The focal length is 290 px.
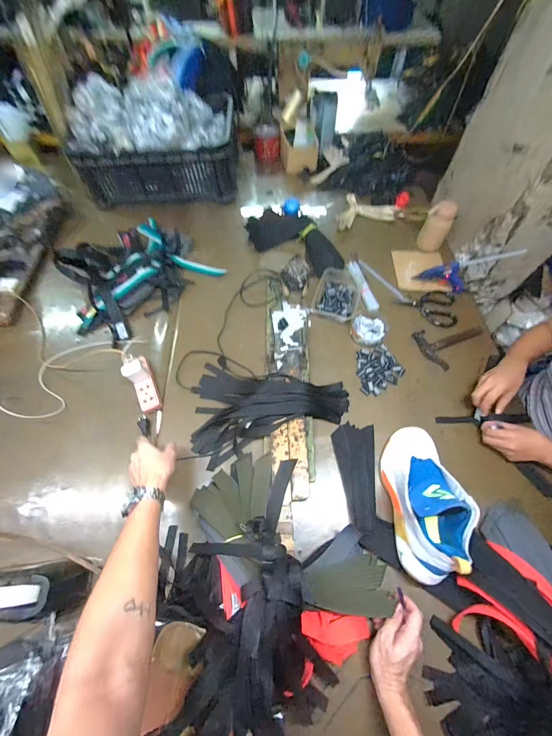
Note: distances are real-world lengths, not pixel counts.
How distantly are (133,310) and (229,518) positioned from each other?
605 millimetres

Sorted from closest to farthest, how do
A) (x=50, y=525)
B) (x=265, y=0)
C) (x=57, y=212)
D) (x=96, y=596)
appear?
(x=96, y=596) < (x=50, y=525) < (x=57, y=212) < (x=265, y=0)

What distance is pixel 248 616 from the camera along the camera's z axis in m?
0.40

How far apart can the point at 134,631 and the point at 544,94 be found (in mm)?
1193

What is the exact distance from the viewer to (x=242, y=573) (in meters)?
0.45

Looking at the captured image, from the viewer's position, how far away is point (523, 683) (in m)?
0.46

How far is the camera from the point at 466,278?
3.133ft

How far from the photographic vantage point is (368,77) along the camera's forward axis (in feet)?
4.31

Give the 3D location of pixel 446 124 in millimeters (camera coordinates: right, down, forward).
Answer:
(581, -831, 993)

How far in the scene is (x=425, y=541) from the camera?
0.48 meters

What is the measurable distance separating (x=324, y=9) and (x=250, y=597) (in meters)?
2.90

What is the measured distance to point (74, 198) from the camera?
1.04 metres

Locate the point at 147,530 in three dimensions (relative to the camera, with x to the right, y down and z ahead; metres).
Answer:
(-0.175, 0.222, 0.398)

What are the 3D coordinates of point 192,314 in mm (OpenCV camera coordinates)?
(-236, -151, 821)

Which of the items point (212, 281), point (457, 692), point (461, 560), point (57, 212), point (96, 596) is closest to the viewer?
point (96, 596)

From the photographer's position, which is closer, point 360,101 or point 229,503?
point 229,503

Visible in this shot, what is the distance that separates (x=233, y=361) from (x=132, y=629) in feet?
1.74

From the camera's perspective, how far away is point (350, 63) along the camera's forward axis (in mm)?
1278

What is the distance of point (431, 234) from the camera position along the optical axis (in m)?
0.89

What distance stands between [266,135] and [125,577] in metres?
1.42

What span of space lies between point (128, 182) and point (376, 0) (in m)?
2.05

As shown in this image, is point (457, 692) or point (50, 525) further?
point (50, 525)

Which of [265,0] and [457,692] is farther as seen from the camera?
[265,0]
